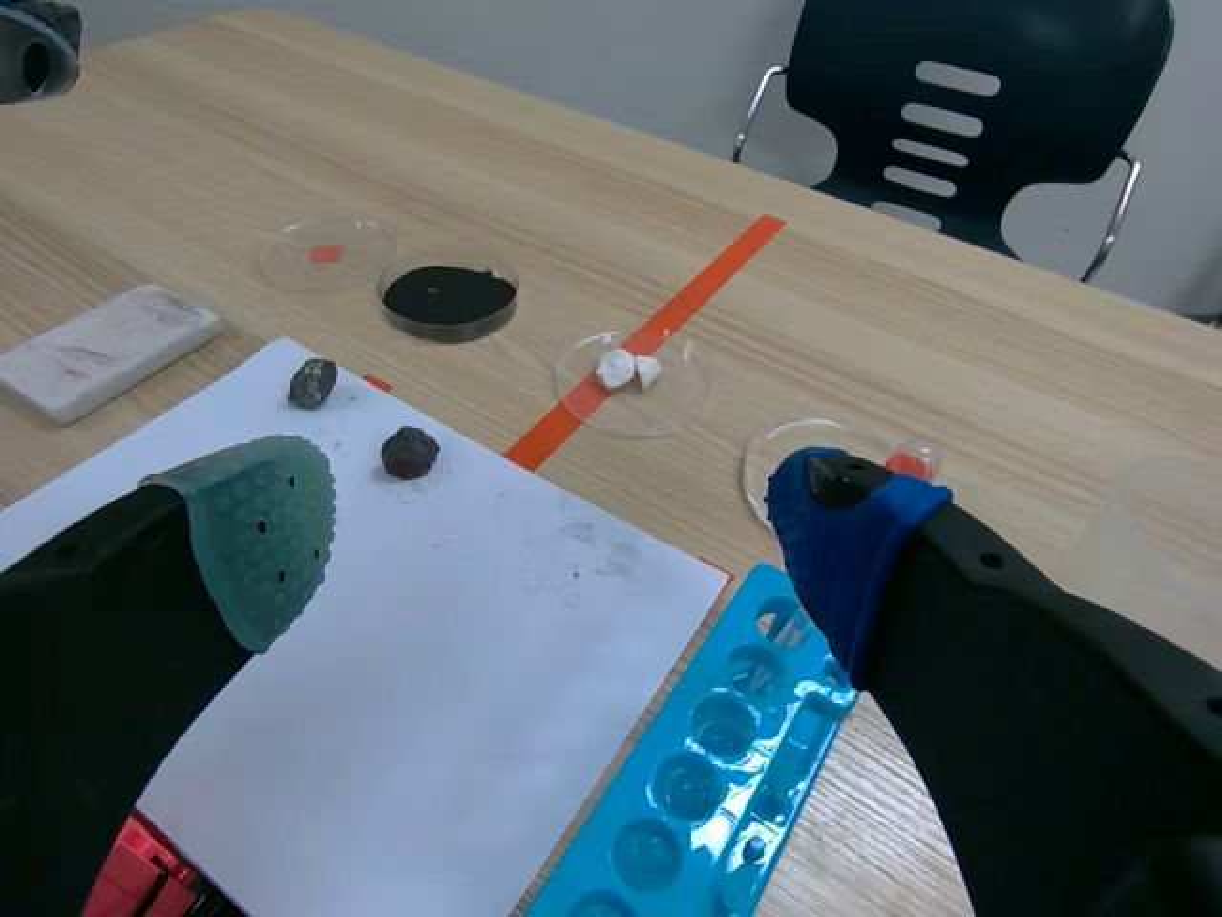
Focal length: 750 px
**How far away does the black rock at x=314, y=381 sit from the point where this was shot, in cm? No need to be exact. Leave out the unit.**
40

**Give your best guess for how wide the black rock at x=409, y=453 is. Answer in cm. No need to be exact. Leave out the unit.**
3

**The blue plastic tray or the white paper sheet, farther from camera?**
white paper sheet

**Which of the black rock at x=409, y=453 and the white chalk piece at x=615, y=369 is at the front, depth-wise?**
black rock

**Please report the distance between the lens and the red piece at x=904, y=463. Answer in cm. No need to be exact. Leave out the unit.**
40

